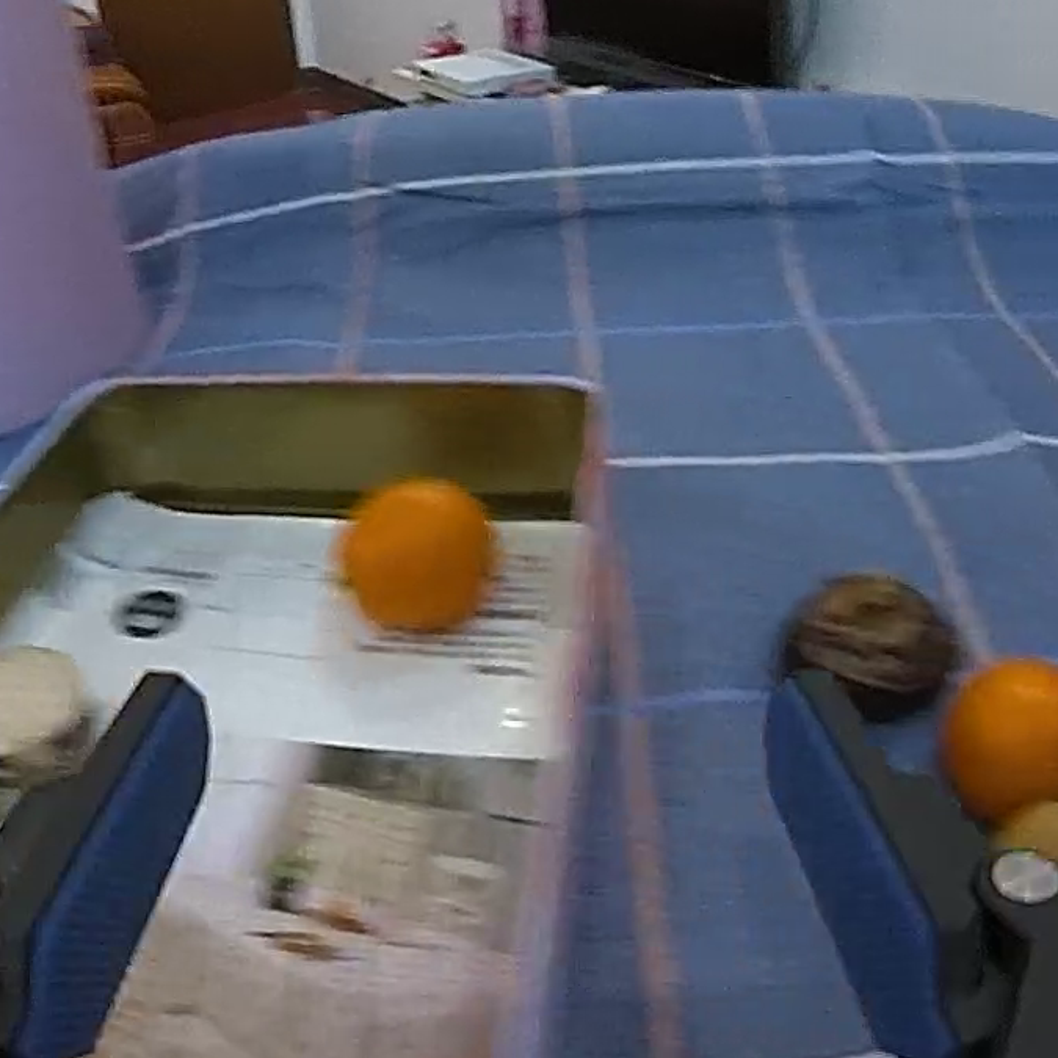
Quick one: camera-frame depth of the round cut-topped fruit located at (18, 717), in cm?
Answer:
approximately 17.4 centimetres
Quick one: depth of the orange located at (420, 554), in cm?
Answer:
approximately 22.2 centimetres
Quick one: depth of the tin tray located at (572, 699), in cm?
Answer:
approximately 15.3 centimetres
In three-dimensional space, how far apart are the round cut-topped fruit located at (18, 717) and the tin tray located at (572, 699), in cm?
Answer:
approximately 11.3 centimetres
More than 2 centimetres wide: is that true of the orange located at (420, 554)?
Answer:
yes
